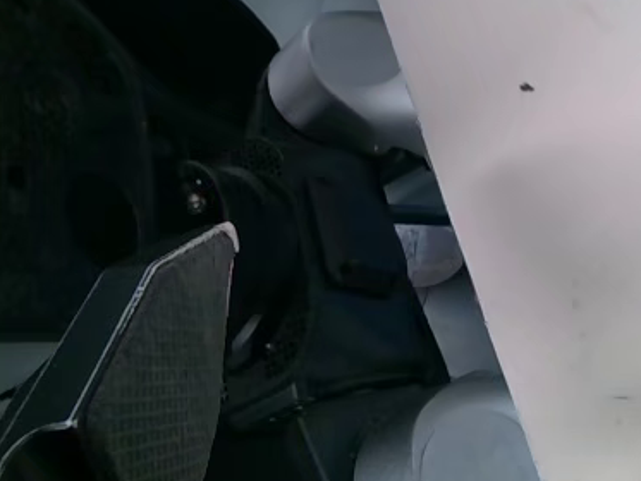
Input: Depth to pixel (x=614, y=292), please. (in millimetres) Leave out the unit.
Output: 138
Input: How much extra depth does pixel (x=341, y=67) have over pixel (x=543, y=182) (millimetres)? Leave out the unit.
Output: 211
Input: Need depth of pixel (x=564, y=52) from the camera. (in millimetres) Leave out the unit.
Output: 160
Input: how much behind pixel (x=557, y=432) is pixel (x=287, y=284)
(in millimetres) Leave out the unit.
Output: 167
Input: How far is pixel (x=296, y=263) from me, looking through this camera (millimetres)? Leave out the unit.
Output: 313
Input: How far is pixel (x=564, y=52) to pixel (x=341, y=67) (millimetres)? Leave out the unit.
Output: 218
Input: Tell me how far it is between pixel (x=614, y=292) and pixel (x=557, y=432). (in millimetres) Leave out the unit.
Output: 32
